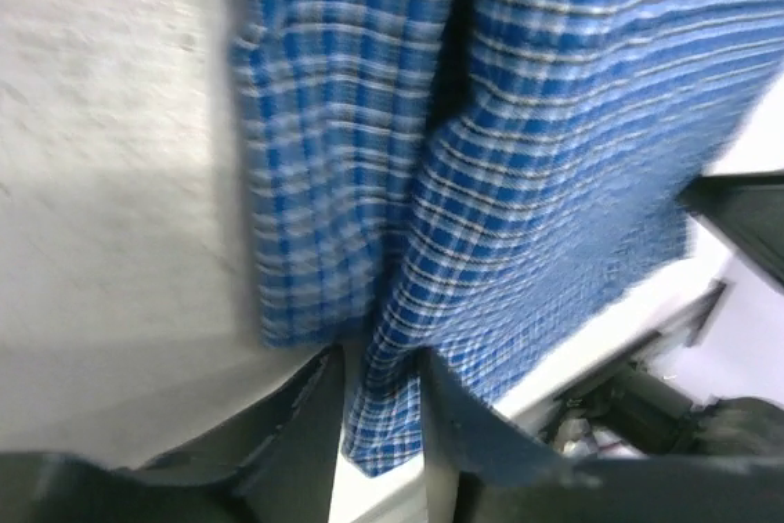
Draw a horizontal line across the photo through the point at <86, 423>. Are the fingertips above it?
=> Yes.
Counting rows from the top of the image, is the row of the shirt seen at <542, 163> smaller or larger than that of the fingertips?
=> Smaller.
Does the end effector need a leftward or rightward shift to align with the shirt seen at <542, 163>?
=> Right.
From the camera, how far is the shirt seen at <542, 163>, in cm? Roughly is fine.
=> 12 cm.
